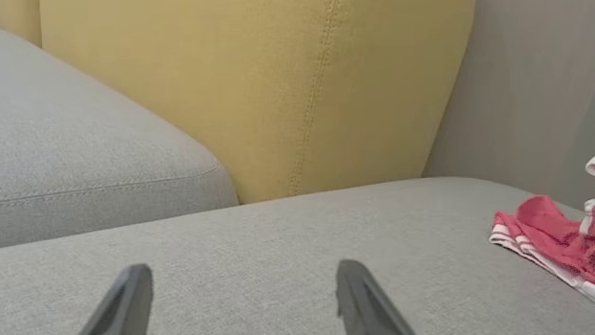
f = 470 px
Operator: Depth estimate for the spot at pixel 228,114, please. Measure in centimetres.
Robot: Approx. 66.1 cm.
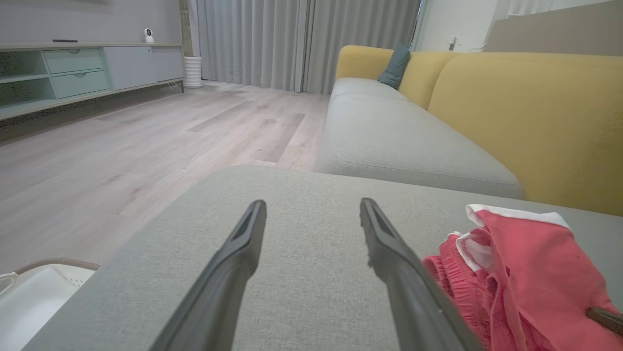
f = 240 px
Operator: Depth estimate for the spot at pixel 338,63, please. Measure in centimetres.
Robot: Approx. 268.9 cm.
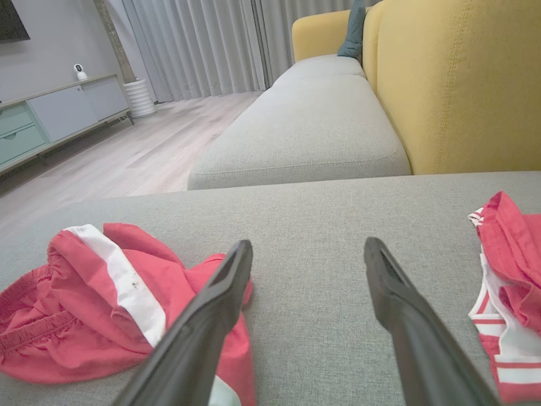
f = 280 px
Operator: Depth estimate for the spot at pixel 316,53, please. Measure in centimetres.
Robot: Approx. 256.7 cm.
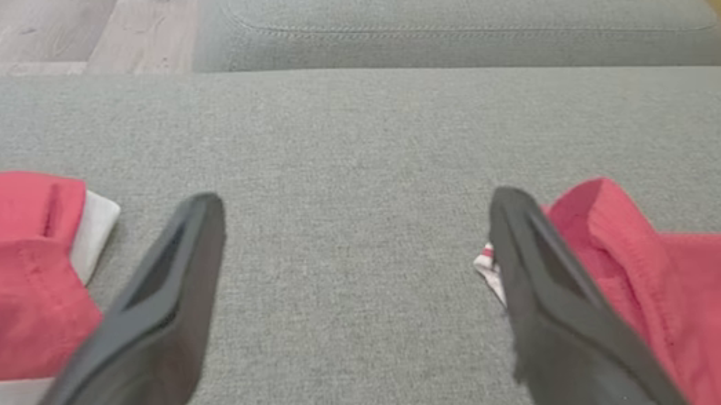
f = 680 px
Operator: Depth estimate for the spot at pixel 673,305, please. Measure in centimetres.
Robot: Approx. 21.8 cm.
